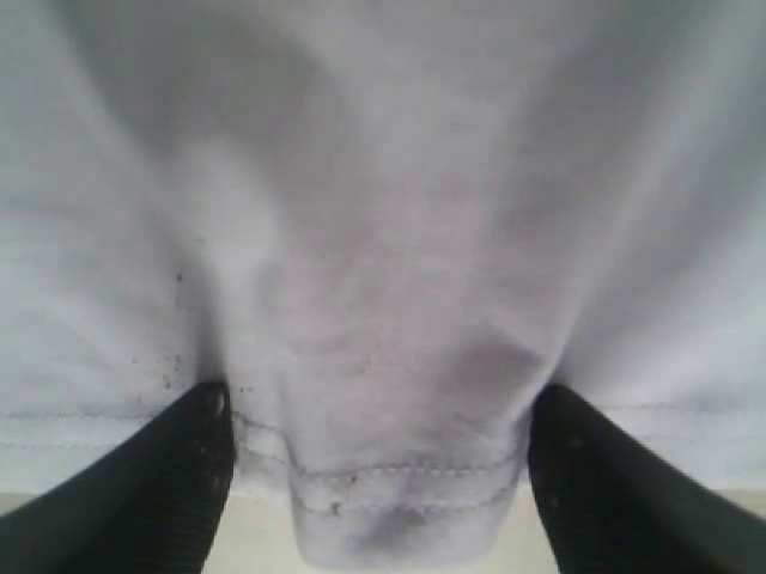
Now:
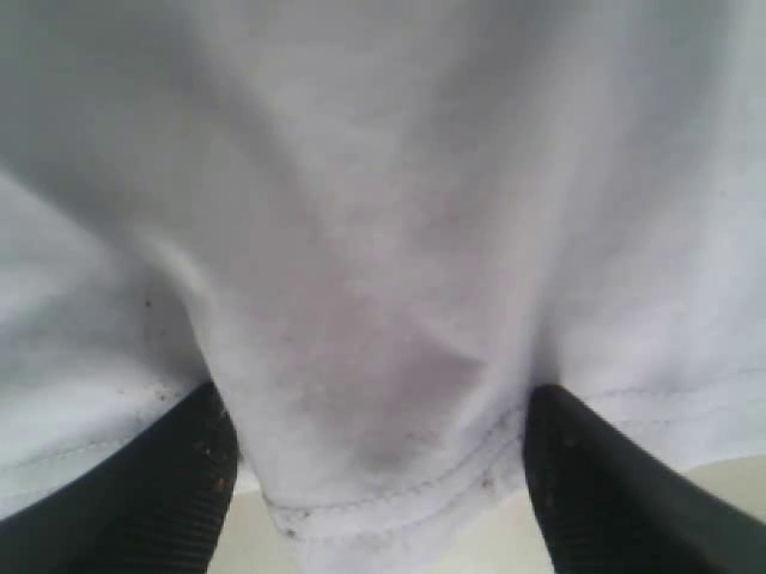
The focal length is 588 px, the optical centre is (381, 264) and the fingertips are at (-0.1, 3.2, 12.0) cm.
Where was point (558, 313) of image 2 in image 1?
[607, 322]
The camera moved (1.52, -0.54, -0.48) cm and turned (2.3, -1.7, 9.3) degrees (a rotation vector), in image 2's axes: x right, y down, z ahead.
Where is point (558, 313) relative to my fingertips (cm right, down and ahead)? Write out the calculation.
In image 1: (607, 322)
Lens distortion: small
With the camera's turn undone = (607, 322) rotated by (-2.3, 1.7, -9.3) degrees = (637, 307)
Shift in x = 637 - 558 = 79 px
Pixels from centre = 637 - 381 = 256 px
Depth = (focal length * move right - pixels from centre * move ahead) / shift = (588 * 1.52 - 256 * (-0.48)) / 79 = (893.76 - (-122.88)) / 79 = 1016.64 / 79 = 12.9 cm
Right of the camera = (x - centre x) * depth / focal length = (558 - 381) * 12.9 / 588 = 3.9 cm
Down from the camera = (y - centre y) * depth / focal length = (313 - 264) * 12.9 / 588 = 1.1 cm
Offset = (right, down, depth) - fingertips = (3.9, 1.1, 12.9) - (-0.1, 3.2, 12.0) = (4.0, -2.1, 0.9) cm
Between the fingers? no
